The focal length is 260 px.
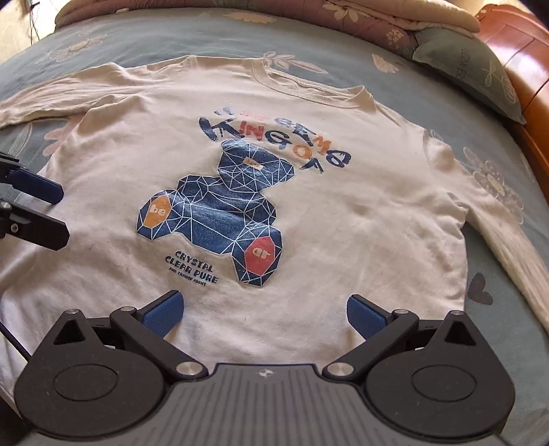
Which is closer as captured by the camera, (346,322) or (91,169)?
(346,322)

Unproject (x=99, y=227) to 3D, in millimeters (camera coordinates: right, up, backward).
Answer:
(-120, 6, -156)

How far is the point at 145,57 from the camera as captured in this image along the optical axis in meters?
0.324

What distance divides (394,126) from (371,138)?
0.069m

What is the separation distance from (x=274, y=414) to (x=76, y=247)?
174mm

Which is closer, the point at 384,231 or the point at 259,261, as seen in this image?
the point at 259,261

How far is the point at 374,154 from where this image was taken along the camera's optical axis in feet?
0.793

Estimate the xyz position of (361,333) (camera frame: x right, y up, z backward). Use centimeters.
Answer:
(4.7, -4.8, -11.4)

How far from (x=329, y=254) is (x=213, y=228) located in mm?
83

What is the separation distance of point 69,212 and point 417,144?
0.383 m

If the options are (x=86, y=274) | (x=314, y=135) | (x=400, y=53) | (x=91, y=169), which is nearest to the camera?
(x=86, y=274)

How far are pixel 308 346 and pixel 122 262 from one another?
0.130m

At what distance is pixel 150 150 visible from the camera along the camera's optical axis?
0.204 metres

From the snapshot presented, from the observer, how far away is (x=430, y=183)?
23.2cm

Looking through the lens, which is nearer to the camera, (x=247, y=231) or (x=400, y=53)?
(x=247, y=231)

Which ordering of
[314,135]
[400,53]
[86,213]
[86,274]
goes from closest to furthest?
[86,274] → [86,213] → [314,135] → [400,53]

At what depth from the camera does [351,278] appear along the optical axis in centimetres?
17.1

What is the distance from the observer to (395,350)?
0.069 meters

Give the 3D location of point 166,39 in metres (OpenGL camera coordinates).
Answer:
(-0.203, 0.399, -0.376)

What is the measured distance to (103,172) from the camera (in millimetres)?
184

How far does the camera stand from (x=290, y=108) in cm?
26.1

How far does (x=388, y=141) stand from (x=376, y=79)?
22.8cm

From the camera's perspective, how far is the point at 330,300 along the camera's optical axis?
161 millimetres
